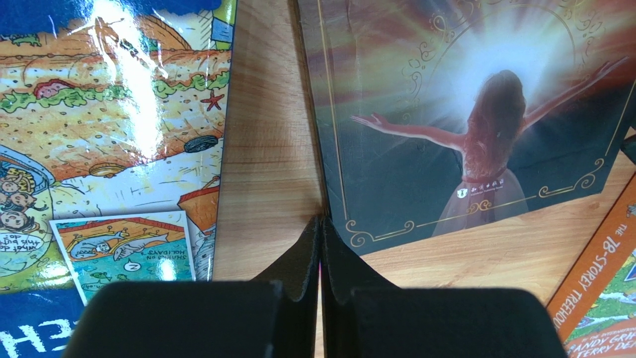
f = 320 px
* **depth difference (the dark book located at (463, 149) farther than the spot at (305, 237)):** 25 mm
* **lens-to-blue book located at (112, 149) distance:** 90 mm
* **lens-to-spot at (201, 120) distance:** 93 mm
